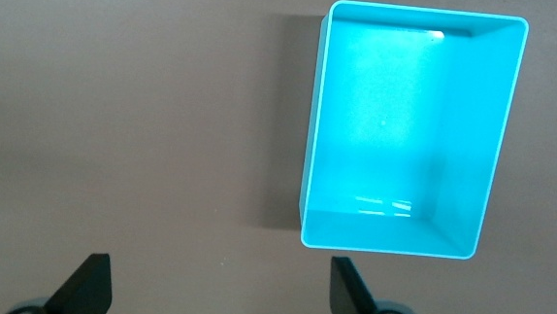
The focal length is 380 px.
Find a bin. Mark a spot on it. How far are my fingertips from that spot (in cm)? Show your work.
Where the fingertips would meet: pixel (223, 264), depth ≈ 16.4 cm
Bin: pixel (315, 126), depth ≈ 47.7 cm
Forward = object depth - fingertip depth = 47.7 - 16.4 = 31.3 cm
Right of the fingertips ≈ 9.6 cm
Down from the fingertips ≈ -6.1 cm
Total distance = √(forward² + right² + down²) = √(31.3² + 9.6² + (-6.1)²) = 33.3 cm
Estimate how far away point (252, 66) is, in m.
0.556
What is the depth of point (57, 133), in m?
0.576
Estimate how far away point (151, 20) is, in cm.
54.1
